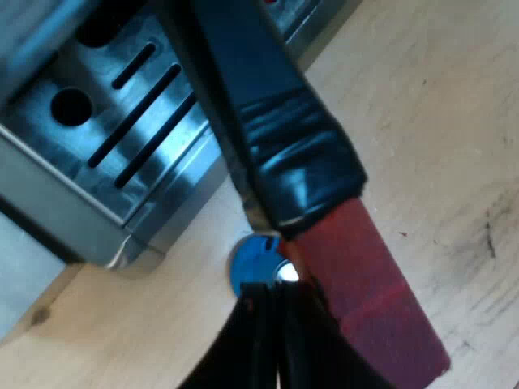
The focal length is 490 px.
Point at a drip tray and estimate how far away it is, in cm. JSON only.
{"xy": [116, 162], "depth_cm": 23.2}
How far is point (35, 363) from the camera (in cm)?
27.1
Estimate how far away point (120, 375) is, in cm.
27.9
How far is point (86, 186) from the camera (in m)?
0.229
